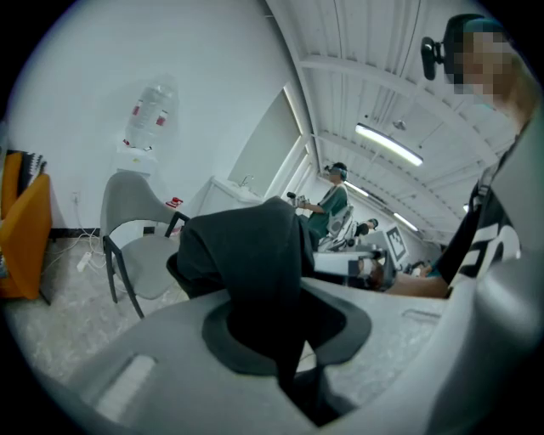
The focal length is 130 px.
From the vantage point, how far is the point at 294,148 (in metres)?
3.314

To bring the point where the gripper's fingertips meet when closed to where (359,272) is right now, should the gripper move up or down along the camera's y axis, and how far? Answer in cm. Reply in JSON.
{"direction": "down", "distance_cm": 2.1}

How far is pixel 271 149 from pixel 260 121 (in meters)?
0.731

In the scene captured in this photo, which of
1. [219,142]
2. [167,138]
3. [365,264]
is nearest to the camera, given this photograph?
[365,264]

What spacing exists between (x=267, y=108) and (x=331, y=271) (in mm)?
2233

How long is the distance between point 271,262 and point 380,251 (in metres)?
0.188

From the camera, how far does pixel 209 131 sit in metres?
1.157

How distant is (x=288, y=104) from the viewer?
2.099 metres

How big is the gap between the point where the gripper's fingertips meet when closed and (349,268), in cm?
9.3

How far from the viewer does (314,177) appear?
5.203 meters

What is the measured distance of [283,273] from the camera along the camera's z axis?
0.079 m

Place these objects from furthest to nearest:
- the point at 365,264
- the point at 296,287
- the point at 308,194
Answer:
the point at 308,194
the point at 365,264
the point at 296,287

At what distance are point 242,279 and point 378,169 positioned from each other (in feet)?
14.551

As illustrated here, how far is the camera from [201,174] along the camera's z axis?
1381 millimetres

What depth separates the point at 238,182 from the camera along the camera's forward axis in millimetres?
2188

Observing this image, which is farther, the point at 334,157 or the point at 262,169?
the point at 334,157

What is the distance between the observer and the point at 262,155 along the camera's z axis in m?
2.382

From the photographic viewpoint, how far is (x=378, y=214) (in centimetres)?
449.4

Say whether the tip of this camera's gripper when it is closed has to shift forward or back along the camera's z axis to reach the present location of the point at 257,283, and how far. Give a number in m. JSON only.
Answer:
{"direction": "back", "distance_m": 0.036}

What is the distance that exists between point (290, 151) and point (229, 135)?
2.219m

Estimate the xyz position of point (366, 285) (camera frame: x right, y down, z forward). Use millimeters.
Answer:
(143, 111, 166)

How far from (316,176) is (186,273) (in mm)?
5674

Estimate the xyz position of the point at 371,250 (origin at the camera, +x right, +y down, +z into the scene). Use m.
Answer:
(0.152, 0.054, 0.176)

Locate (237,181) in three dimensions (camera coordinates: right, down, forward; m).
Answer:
(-0.701, -0.628, 2.170)

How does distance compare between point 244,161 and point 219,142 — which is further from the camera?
point 244,161

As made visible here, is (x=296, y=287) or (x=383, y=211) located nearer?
(x=296, y=287)

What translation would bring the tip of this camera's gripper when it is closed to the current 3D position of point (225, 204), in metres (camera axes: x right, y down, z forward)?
(-0.639, -0.206, 1.391)
